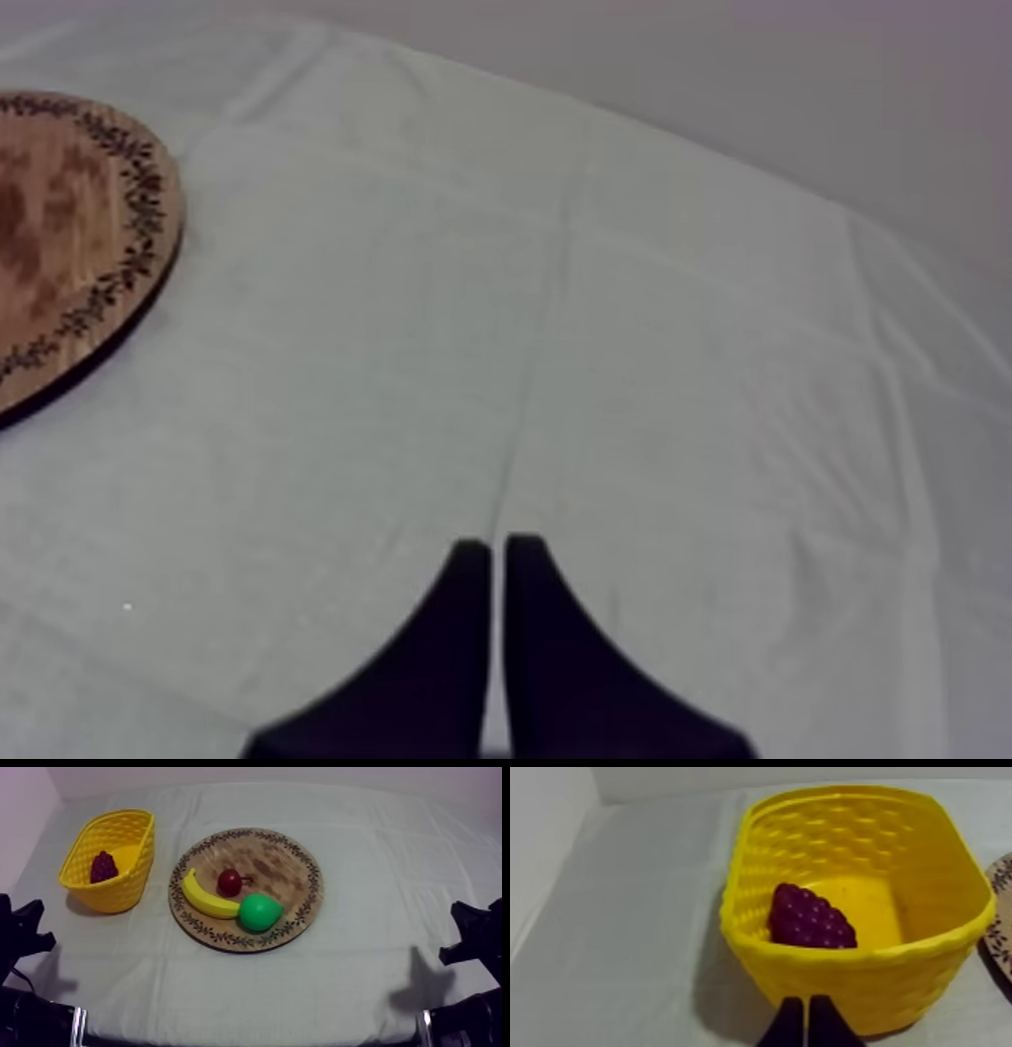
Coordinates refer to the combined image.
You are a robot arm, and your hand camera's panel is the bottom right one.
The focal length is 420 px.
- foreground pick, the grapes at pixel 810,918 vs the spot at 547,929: the grapes at pixel 810,918
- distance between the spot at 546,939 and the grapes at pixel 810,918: 32 cm
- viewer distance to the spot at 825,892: 45 cm
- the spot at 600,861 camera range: 57 cm
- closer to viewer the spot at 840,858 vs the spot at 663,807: the spot at 840,858
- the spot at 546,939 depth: 45 cm
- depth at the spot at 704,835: 58 cm
